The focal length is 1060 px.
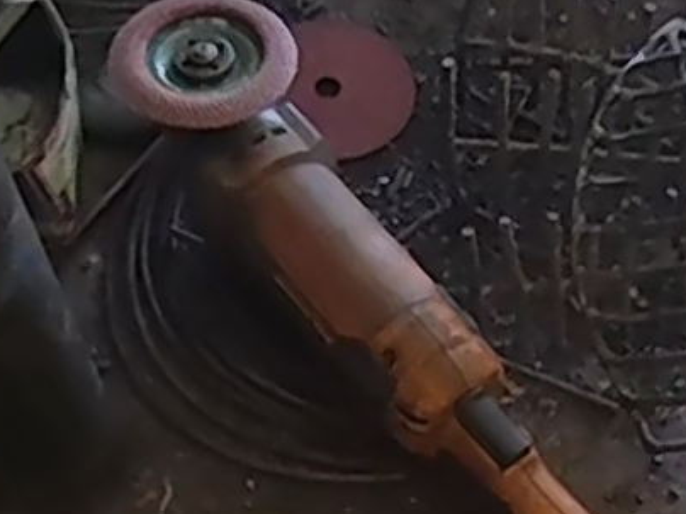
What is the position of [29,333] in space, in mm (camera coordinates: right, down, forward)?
(-115, 29, 399)

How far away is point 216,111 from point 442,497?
214mm

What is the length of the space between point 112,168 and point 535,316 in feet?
0.85

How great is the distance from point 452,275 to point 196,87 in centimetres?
16.9

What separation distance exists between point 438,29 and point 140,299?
269 mm

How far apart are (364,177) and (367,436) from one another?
16.9 cm

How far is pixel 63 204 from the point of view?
0.59 meters

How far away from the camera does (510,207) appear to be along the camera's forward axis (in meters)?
0.61

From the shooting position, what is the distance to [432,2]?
0.71 m

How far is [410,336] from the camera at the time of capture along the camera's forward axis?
47.9cm

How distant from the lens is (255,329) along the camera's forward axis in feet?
1.83

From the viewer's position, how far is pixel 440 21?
0.70 metres

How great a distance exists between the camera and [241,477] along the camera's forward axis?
518 millimetres

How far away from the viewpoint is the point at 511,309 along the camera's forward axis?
0.56 metres

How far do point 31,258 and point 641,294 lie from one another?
0.32m

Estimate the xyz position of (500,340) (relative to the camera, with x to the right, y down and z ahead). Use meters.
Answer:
(0.083, 0.044, 0.557)

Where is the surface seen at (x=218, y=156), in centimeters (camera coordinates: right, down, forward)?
(-6.1, -4.8, 53.8)

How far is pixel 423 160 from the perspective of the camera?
2.063ft
